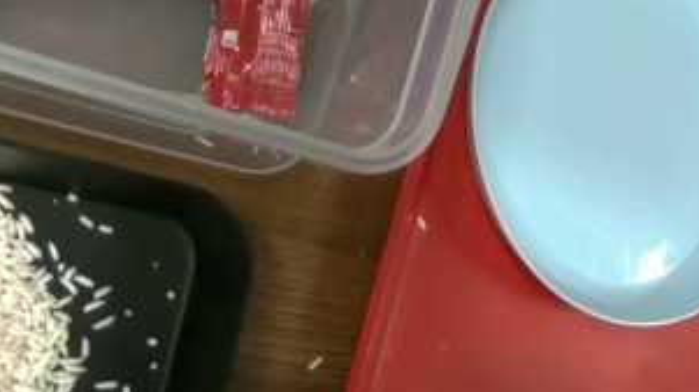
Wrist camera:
### If you measured from the camera, would the spot at pixel (400, 91) or the spot at pixel (233, 54) be closer?
The spot at pixel (400, 91).

### farther from camera: the spot at pixel (184, 10) than the spot at pixel (563, 353)?
No.

### Tell me the distance from the viewpoint to the spot at pixel (419, 360). I need it in centimetres. Round it.
30cm.

### What's the camera's distance to the spot at pixel (244, 221)? I need it in centimetres. Round it.
27cm.

### Would the spot at pixel (210, 260) be more than 20cm from the camera in this shot?
Yes.

